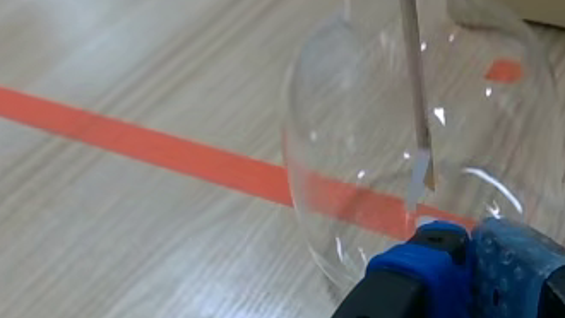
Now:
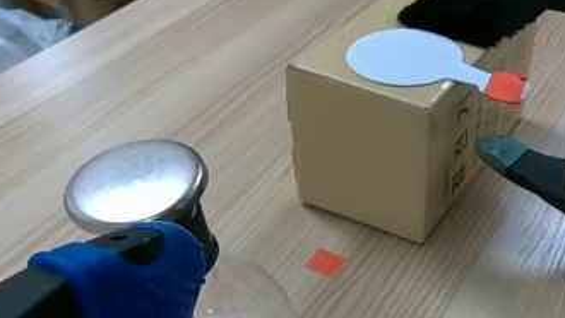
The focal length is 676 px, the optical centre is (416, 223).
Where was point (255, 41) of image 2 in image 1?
out of view
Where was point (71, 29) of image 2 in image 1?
out of view
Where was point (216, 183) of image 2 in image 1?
hidden
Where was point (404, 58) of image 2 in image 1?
out of view
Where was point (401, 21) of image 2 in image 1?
out of view
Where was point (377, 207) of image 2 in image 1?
out of view
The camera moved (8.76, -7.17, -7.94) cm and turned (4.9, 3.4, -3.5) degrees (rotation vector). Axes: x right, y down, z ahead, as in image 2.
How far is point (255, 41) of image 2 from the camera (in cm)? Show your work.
Same point in image 1: out of view, so can't triangulate
Depth by eye ≈ 64.1 cm
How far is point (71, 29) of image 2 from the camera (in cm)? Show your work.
Same point in image 1: out of view, so can't triangulate
Depth by eye ≈ 205.2 cm
